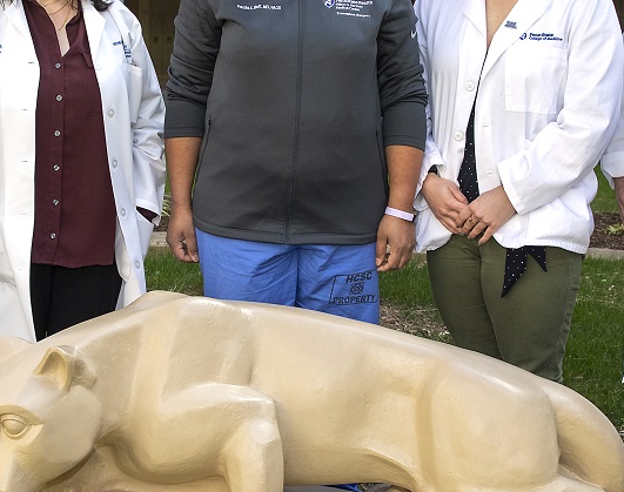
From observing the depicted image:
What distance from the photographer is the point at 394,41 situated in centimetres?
352

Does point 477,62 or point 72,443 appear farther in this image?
point 477,62

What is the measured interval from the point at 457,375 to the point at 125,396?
0.85m

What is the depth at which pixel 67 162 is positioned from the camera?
11.8 feet

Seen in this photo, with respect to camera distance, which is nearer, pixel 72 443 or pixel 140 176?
pixel 72 443

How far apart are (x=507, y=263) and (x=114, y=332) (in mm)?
1364

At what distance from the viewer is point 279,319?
2.93 meters

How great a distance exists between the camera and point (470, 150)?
11.9ft

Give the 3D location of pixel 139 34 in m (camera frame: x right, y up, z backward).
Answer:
(-0.61, 0.74, -3.88)

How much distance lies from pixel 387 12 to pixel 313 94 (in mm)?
348

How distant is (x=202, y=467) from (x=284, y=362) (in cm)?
35

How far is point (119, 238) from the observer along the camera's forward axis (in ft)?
12.2

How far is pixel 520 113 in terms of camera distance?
3.55 m

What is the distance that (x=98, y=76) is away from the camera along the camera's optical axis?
11.8 ft

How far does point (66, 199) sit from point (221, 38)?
2.39ft

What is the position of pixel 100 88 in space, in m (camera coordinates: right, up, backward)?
(-0.69, 0.51, -3.60)

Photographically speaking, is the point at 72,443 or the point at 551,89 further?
the point at 551,89

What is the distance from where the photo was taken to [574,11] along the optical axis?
3551 millimetres

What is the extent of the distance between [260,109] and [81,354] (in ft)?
3.42

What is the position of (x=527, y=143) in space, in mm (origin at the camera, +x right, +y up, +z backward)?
(672, 320, -3547)

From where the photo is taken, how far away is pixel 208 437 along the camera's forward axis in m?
2.79
